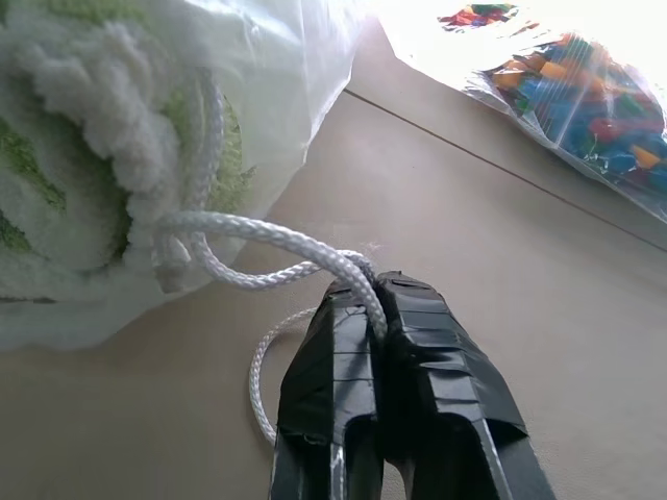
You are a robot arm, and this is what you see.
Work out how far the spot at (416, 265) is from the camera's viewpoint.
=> ~18.3 cm
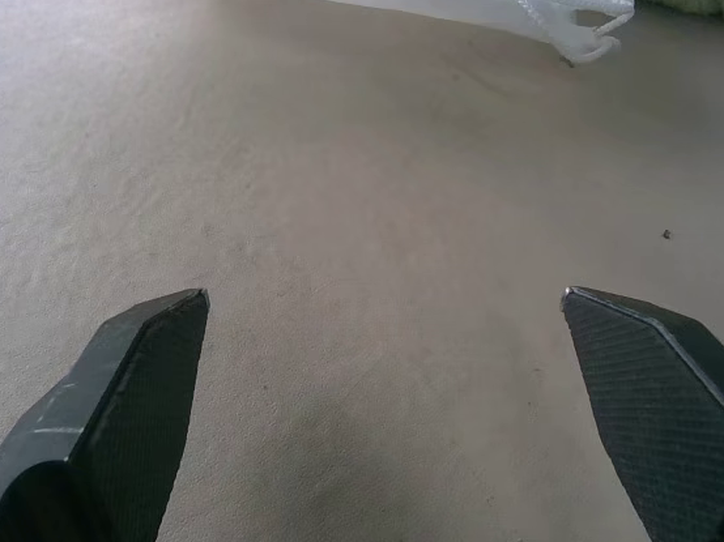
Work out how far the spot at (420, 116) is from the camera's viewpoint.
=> ~17.5 cm
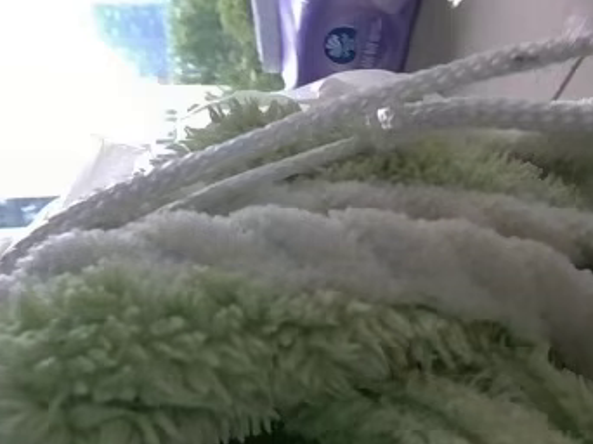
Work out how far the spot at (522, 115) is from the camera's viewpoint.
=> ~7.7 cm
